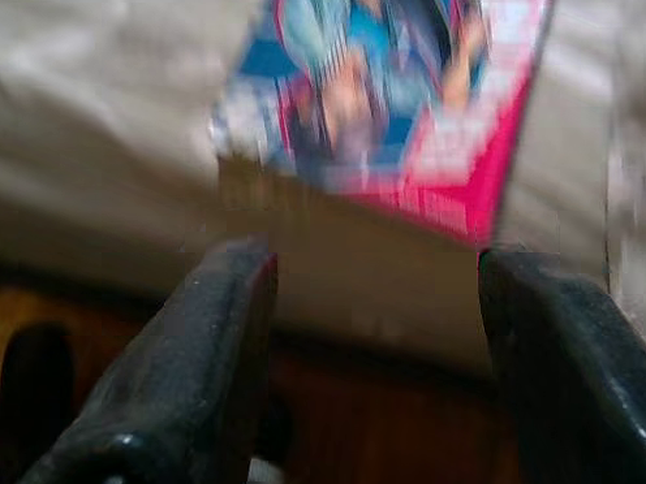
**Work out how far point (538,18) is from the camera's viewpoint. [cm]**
Point (538,18) sits 28.2 cm from the camera.

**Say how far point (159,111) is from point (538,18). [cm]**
The vector from point (159,111) to point (538,18) has a length of 21.2 cm.

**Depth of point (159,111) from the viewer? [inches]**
Along the camera's viewing axis, point (159,111) is 10.3 in out.

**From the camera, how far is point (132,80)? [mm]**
Point (132,80) is at a depth of 264 mm.

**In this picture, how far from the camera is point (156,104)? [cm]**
Point (156,104) has a depth from the camera of 26.3 cm.

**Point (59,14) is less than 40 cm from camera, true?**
yes

